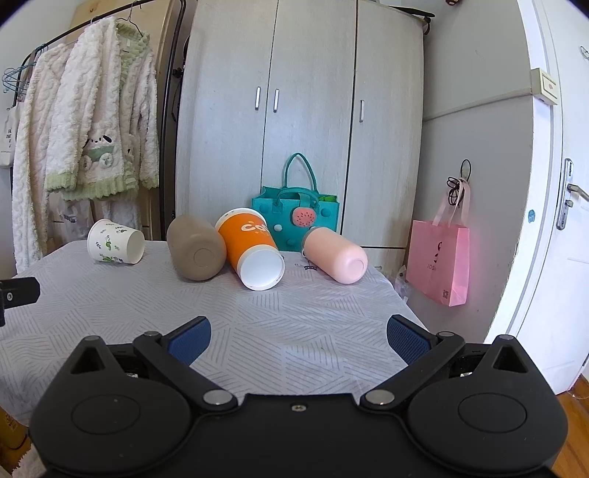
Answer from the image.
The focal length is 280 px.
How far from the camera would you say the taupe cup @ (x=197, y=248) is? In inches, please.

About 13.1 in.

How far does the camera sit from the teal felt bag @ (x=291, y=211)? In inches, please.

Depth: 36.0 in.

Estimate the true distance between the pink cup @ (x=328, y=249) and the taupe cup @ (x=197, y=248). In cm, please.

Close to 18.6 cm.

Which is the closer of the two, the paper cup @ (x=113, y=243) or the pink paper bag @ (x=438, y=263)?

It's the paper cup.

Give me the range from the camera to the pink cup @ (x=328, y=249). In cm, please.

Roughly 40.3 cm.

